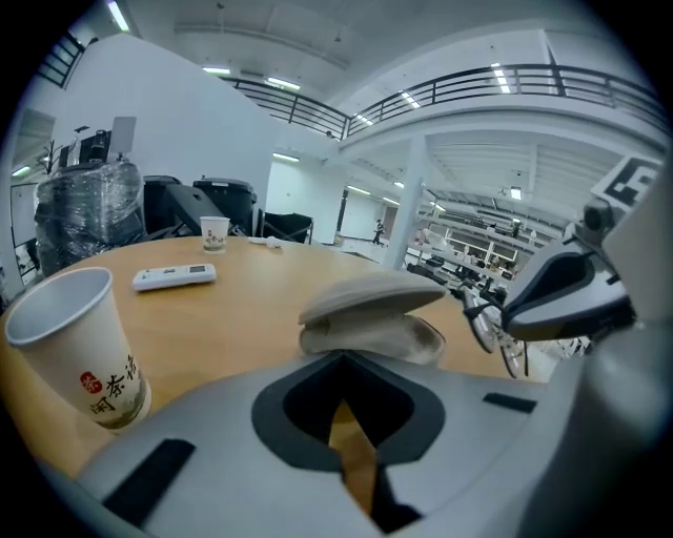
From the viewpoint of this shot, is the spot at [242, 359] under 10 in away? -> Yes
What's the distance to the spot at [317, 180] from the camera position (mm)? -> 4504 mm or so.
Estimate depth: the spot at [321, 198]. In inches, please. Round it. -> The camera is 188 in from the spot at [321, 198].
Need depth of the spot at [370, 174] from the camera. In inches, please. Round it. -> Approximately 169 in.
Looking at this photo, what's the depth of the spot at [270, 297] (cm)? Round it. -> About 22 cm.
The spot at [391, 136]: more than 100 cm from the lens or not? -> Yes
